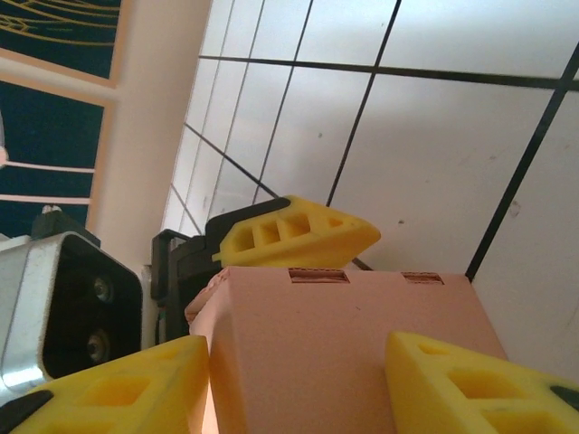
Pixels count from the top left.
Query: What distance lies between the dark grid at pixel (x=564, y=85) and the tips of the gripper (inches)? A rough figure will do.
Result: 5 in
